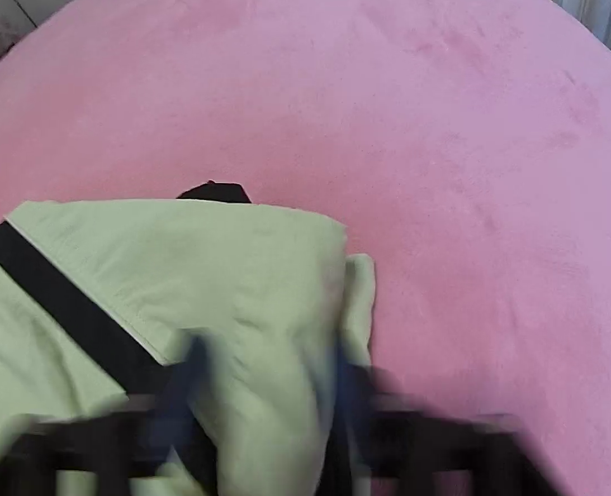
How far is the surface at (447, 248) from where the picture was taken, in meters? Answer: 0.155 m
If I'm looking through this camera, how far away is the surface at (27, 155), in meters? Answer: 0.312 m
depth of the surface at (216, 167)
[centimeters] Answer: 20.9 cm
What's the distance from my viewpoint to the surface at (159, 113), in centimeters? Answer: 25.4 cm
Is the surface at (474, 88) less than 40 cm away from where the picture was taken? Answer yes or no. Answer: yes
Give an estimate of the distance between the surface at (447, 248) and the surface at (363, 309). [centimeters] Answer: 5.2 cm
